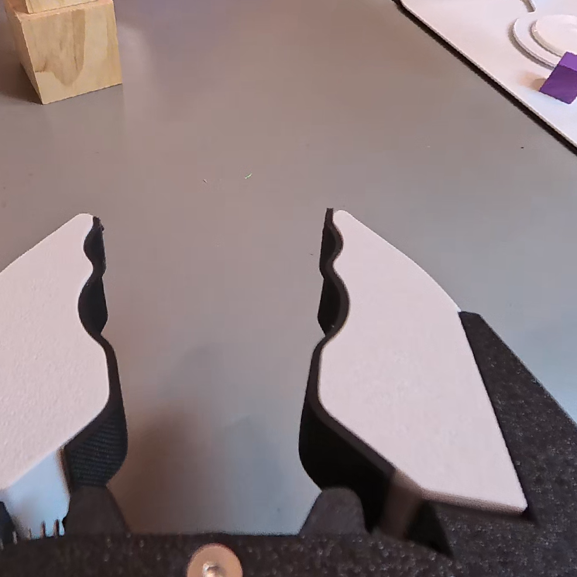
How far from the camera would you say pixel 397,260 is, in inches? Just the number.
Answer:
4.3
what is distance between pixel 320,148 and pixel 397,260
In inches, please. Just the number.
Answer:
6.8
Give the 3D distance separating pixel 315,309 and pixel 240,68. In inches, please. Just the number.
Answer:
7.1
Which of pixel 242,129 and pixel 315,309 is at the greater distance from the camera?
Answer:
pixel 242,129
